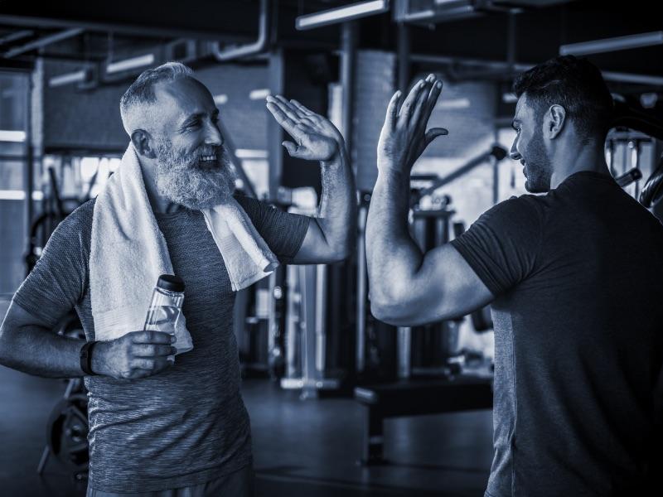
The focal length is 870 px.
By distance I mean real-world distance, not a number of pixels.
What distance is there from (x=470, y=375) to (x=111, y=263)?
678 cm

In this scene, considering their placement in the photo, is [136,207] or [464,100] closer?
[136,207]

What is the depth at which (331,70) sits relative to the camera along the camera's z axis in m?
9.38

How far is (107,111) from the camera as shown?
48.9 feet

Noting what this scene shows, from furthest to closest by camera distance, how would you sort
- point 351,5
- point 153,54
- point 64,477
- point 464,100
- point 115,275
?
point 464,100
point 153,54
point 351,5
point 64,477
point 115,275

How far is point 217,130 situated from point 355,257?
559 centimetres

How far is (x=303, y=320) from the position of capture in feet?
24.8

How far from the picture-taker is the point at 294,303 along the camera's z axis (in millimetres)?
7725

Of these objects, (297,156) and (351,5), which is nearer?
(297,156)

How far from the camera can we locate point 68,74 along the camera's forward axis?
14016mm

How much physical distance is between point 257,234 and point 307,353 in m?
5.43

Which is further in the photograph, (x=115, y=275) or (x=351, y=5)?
(x=351, y=5)

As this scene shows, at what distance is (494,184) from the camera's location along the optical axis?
8366mm

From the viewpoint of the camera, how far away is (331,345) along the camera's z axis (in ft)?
25.1

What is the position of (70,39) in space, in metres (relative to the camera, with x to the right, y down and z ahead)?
(-4.31, -3.46, 14.41)

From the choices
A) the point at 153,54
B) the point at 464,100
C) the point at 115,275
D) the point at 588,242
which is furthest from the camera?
the point at 464,100

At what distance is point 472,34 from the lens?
987 centimetres

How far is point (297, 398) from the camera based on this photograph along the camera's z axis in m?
7.39

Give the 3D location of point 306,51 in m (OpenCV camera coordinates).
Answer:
(-0.27, -2.12, 9.36)

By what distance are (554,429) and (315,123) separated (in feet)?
3.34

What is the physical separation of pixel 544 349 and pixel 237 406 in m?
0.89

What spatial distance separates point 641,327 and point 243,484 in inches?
40.8

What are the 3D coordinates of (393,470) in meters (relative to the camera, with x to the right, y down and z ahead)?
(0.37, 1.33, 5.18)
